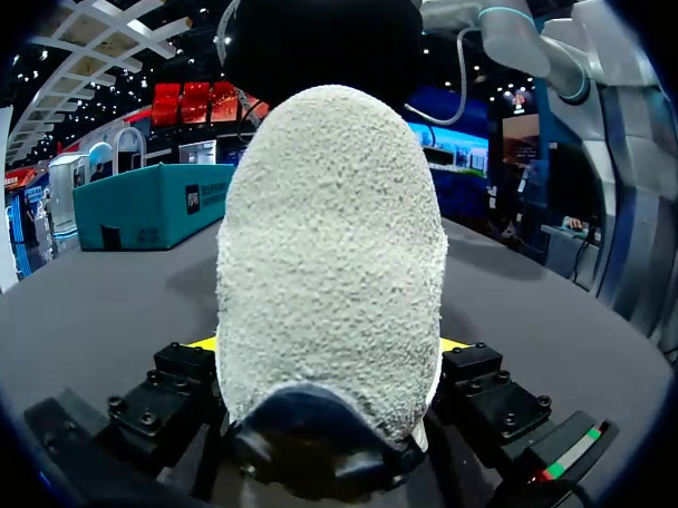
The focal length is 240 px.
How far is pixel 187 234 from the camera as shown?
37.9 centimetres

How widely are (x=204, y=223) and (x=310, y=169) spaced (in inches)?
19.11

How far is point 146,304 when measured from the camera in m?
0.170

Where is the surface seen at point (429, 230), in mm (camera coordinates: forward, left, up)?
(63, -26, 7)

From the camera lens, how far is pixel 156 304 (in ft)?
0.569

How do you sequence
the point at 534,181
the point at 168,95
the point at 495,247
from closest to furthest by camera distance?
the point at 495,247, the point at 534,181, the point at 168,95

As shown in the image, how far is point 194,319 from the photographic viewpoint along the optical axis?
16.4cm

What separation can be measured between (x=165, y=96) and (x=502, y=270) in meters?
6.451

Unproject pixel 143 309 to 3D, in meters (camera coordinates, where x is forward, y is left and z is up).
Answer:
(0.162, 0.185, -0.054)

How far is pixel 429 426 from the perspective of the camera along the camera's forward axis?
0.063 metres

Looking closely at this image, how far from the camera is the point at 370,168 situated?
0.196 ft

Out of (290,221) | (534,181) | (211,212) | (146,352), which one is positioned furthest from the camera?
(534,181)

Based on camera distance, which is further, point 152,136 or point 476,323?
point 152,136

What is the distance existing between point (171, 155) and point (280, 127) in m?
5.901

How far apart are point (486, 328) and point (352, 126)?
18.2cm

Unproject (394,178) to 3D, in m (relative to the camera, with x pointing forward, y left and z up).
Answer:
(0.061, -0.015, 0.020)

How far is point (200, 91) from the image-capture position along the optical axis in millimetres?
3700

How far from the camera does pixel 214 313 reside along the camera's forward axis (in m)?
0.175

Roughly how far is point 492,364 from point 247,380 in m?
0.083

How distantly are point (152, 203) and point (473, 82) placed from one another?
4.903m

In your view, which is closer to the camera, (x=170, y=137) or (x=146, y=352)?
(x=146, y=352)

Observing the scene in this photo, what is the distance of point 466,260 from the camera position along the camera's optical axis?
0.309 m

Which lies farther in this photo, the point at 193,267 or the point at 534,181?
the point at 534,181
